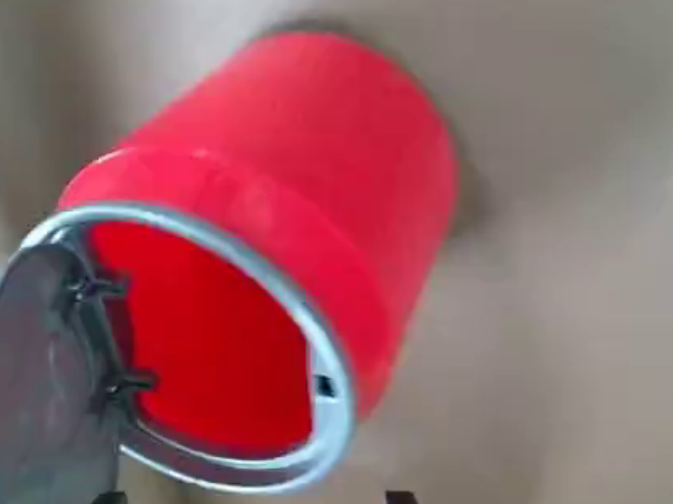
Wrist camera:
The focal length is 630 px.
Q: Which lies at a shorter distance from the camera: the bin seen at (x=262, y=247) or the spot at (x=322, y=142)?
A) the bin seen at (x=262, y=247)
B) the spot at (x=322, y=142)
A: A)
